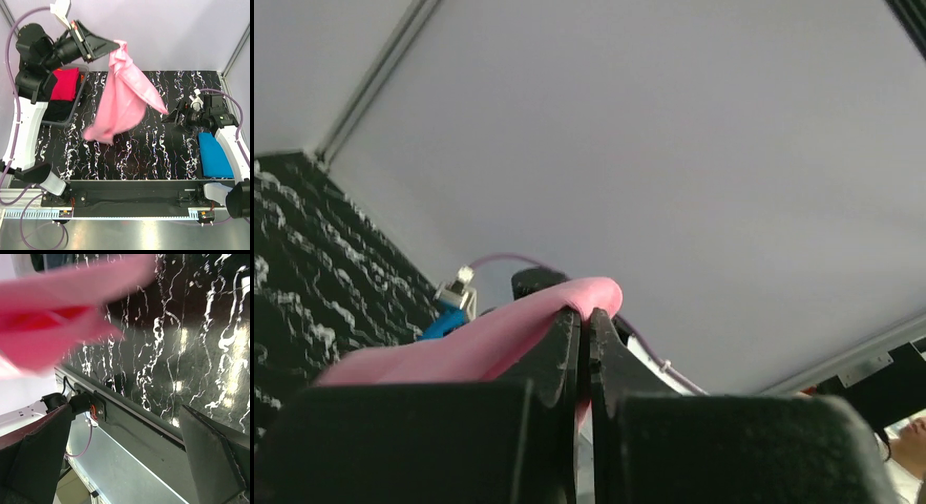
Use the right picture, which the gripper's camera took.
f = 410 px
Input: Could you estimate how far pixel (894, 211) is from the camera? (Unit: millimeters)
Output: roughly 724 millimetres
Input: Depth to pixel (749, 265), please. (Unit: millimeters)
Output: roughly 813 millimetres
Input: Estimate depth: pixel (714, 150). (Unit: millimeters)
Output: roughly 743 millimetres
